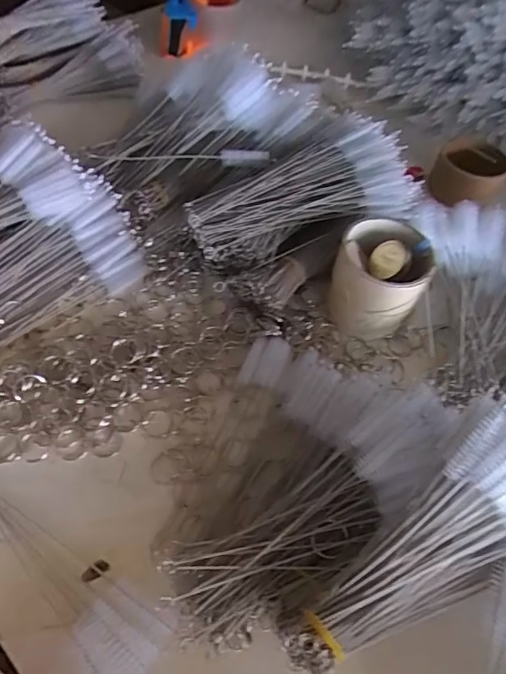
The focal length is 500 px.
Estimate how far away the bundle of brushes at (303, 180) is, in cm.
48.2
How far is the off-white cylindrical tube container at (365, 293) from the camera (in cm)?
46.2
